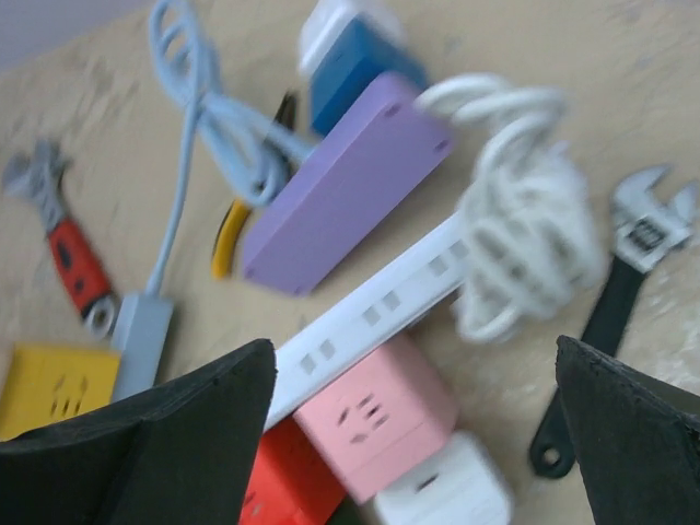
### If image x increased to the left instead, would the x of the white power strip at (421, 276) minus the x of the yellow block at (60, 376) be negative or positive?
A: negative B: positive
A

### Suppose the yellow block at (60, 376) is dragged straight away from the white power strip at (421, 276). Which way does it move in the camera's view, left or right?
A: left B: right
A

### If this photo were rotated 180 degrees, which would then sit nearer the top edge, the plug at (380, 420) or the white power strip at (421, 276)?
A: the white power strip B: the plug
B

